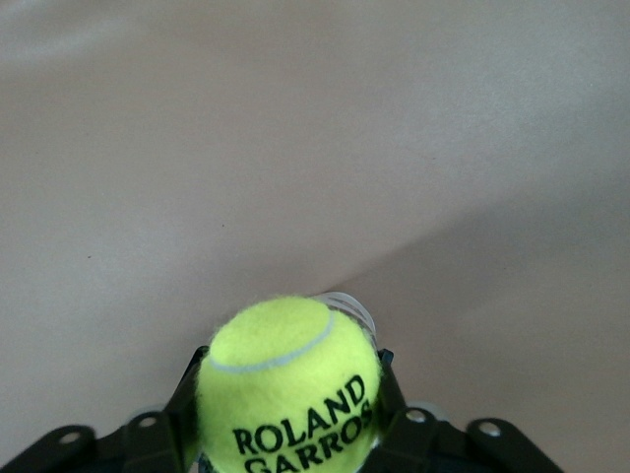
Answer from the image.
the point at [380, 224] distance from viewpoint (cm):
35.2
camera-to-point at [228, 213] distance (cm):
36.6
Distance (the point at [35, 100], the point at [228, 213]) (cm):
22.4
which farther the point at [569, 406] vs the point at [296, 397]:
point at [569, 406]
the point at [35, 100] camera distance (cm):
37.3
the point at [590, 349] observed depth (cm):
34.5
lens-to-point at [418, 214] distance (cm):
34.8
